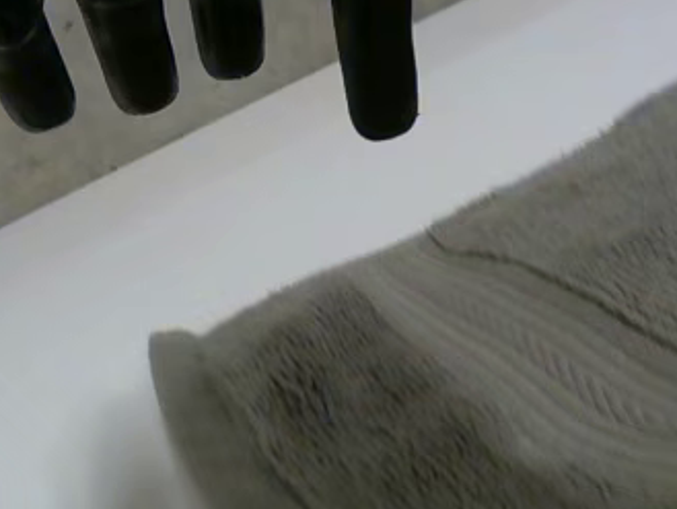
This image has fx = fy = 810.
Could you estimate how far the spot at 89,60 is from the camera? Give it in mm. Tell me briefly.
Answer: The range from the camera to the spot at 89,60 is 582mm.
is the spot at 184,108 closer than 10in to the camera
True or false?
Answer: False
